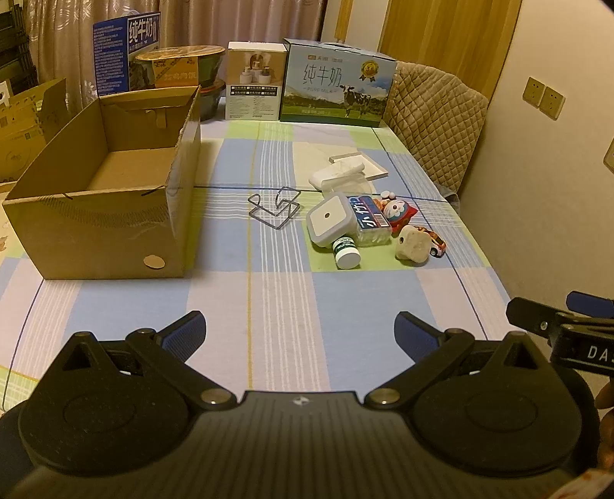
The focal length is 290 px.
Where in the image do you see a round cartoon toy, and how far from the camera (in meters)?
[395, 209], 0.411 meters

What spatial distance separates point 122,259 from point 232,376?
0.568 feet

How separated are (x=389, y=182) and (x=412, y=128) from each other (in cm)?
40.3

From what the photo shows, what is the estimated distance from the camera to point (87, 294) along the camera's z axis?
0.882 ft

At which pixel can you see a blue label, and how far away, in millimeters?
(371, 223), 393 millimeters

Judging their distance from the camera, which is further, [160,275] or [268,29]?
[268,29]

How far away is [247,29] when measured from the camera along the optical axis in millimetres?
1167

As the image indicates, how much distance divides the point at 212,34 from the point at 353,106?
1149 mm

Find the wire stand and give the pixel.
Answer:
(273, 209)

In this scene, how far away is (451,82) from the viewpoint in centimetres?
72.1

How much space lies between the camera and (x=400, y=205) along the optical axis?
0.413 metres

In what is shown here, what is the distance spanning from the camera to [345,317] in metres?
0.318

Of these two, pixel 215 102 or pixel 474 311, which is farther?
pixel 215 102

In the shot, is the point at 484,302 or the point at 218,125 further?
the point at 218,125

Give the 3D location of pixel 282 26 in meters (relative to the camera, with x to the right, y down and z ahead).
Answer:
(-0.123, -1.182, 1.183)

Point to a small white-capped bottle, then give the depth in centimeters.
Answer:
(346, 254), 34.9 centimeters

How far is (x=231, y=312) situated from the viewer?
299mm

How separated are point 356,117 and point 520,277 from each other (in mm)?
746

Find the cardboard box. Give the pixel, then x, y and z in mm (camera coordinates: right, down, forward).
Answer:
[103, 192], at (-182, -50, 207)

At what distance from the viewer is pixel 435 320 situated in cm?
32.9

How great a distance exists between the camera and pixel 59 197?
0.192 metres

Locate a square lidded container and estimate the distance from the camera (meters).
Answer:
(329, 223), 0.367 meters

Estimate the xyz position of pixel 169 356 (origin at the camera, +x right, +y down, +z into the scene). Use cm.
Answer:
(-4.1, 3.2, 7.5)
